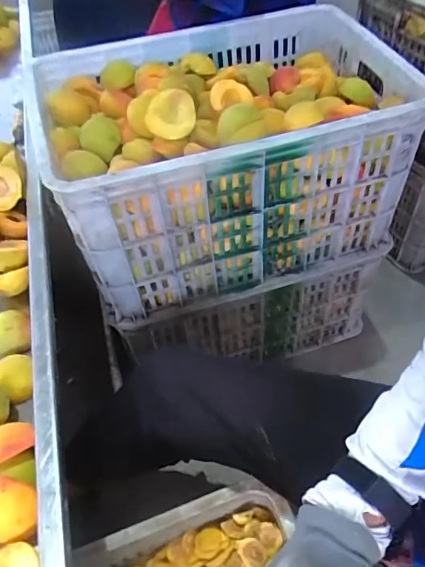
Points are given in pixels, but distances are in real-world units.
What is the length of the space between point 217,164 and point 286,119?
111 mm

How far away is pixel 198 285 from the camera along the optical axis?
718mm

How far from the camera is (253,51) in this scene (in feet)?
2.535

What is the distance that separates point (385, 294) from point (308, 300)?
324mm

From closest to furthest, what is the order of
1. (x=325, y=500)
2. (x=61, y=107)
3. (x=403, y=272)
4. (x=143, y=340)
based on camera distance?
(x=325, y=500), (x=61, y=107), (x=143, y=340), (x=403, y=272)

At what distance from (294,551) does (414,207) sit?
0.817 meters

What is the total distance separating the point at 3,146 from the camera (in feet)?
2.430

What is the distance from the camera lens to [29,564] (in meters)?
0.368

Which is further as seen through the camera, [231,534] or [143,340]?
[143,340]

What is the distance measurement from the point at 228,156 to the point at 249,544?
47.4cm

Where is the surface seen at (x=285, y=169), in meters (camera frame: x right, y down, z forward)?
(0.096, -0.149, 0.599)

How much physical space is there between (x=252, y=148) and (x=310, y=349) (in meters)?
0.546

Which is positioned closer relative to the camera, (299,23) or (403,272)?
(299,23)

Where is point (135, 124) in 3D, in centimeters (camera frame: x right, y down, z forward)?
(-10.1, -20.8, 62.0)

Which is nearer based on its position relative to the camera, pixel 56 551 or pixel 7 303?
pixel 56 551

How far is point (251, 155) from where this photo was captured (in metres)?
0.555

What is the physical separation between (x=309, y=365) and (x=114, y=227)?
0.557 metres

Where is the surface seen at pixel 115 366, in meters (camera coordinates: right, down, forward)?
(-0.209, 0.179, 0.972)

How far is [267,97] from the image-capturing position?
630 millimetres

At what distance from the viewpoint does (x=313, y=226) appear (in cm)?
70.6

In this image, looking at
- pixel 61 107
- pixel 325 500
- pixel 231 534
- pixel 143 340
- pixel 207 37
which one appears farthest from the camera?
pixel 143 340

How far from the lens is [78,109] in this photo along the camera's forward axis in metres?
0.665

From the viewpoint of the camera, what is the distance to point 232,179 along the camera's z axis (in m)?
0.589
